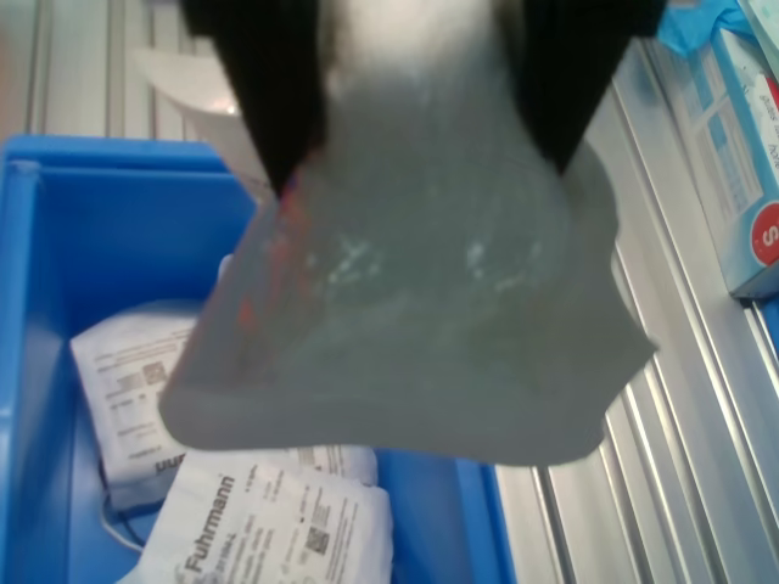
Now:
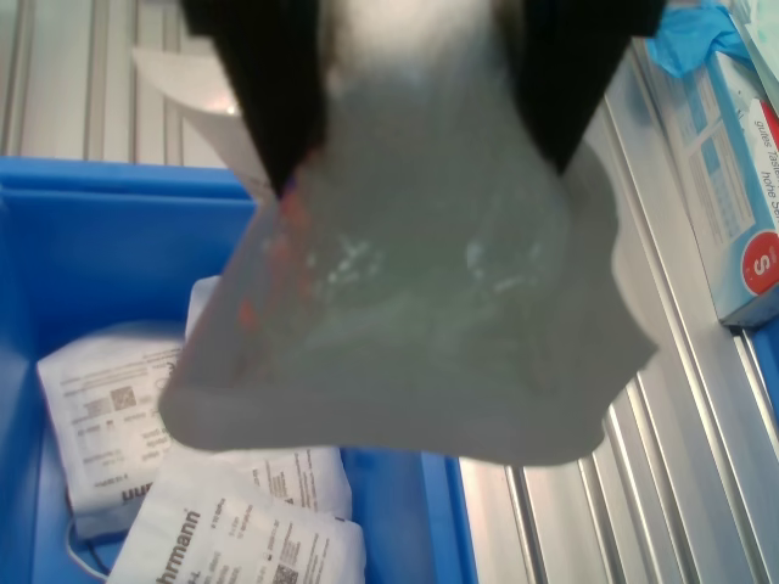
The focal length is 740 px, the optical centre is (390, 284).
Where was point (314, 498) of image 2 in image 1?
[341, 465]
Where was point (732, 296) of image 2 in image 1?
[741, 268]
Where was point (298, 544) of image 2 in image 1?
[328, 507]
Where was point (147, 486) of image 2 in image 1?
[180, 457]
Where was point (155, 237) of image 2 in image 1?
[183, 214]
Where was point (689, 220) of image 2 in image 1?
[698, 196]
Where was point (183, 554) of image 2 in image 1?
[219, 516]
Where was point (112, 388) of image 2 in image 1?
[144, 364]
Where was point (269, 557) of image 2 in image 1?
[301, 520]
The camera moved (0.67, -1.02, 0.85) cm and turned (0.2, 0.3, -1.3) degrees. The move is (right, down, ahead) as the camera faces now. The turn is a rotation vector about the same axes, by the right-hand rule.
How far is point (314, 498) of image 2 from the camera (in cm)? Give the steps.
Match in image 1: (341, 465)
Lens distortion: small
With the camera's turn undone = (341, 465) rotated by (-0.2, -0.3, 1.3) degrees = (333, 467)
Parallax in y = 467 - 498 = -31 px
Pixels from centre = 467 - 284 = 183 px
Depth = (focal length · move down - pixels from centre · move ahead) / parallax = (740 · (-1.02) - 183 · 0.85) / (-31) = (-754.8 - 155.55) / (-31) = -910.35 / (-31) = 29.4 cm
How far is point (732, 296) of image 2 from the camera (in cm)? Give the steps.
Match in image 1: (741, 268)
Lens distortion: small
With the camera's turn undone = (741, 268) rotated by (-0.2, -0.3, 1.3) degrees = (736, 279)
Parallax in y = 279 - 296 = -17 px
Pixels from centre = 279 - 284 = -5 px
Depth = (focal length · move down - pixels from centre · move ahead) / parallax = (740 · (-1.02) - (-5) · 0.85) / (-17) = (-754.8 - (-4.25)) / (-17) = -750.55 / (-17) = 44.1 cm
